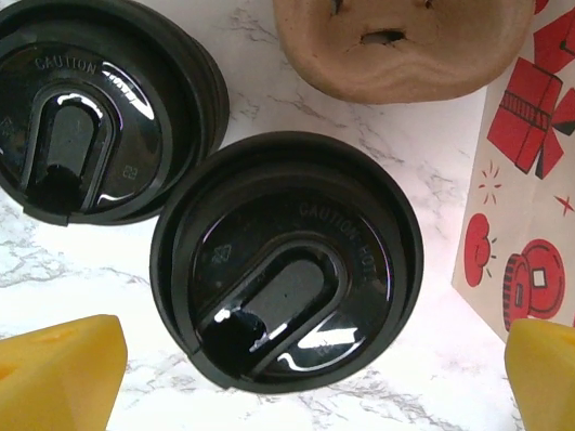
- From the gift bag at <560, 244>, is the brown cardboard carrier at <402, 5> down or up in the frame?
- up
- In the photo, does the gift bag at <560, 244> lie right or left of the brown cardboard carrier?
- right
